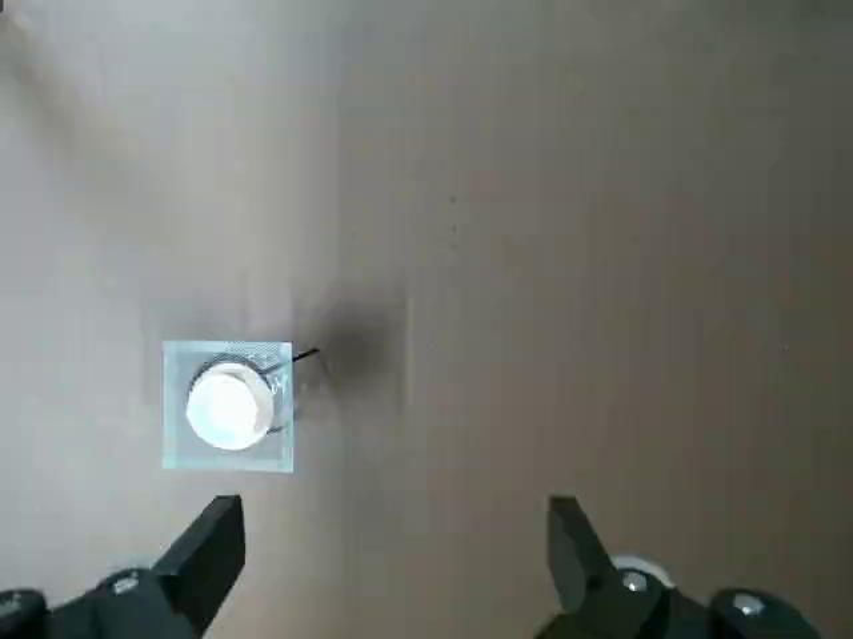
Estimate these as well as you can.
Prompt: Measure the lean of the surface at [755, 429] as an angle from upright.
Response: 90°

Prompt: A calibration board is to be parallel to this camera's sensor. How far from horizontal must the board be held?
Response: 2°

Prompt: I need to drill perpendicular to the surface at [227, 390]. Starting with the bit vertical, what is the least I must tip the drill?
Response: 4°

